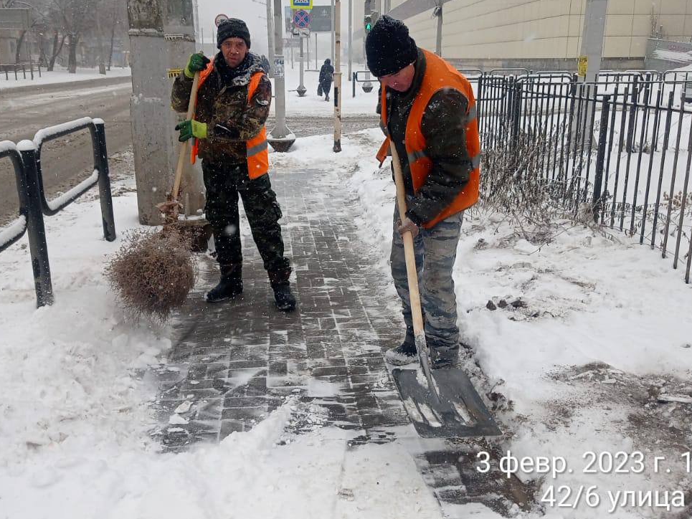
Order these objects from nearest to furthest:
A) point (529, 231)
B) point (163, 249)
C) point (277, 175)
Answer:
point (163, 249), point (529, 231), point (277, 175)

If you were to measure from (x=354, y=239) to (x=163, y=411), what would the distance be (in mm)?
3494

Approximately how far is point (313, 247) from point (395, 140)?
115 inches

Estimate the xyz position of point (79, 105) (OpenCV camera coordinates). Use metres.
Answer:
(-8.83, -5.09, 20.45)

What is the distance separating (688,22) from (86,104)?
967 inches

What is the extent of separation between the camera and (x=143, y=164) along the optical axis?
6002 mm

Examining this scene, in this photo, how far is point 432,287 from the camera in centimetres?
352

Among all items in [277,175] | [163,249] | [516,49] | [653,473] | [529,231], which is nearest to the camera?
[653,473]

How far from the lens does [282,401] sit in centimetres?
344

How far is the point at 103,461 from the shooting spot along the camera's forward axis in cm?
280

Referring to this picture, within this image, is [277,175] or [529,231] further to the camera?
[277,175]

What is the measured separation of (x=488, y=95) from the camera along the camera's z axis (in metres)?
8.23

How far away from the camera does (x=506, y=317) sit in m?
4.11

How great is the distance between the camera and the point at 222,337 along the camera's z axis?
4.24 meters

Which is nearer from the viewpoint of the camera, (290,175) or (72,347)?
(72,347)

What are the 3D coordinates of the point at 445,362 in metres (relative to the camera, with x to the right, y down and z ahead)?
(0.57, 0.58, 3.60)

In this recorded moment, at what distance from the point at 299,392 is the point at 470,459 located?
1.02m

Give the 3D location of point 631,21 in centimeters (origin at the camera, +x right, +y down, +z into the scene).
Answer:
(1207, -1009, 2641)

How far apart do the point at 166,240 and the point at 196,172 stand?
1.94 meters

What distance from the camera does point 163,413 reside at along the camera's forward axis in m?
3.29

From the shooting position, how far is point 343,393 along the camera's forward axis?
11.7 ft

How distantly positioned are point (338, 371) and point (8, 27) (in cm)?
4284

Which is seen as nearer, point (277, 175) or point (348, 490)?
point (348, 490)
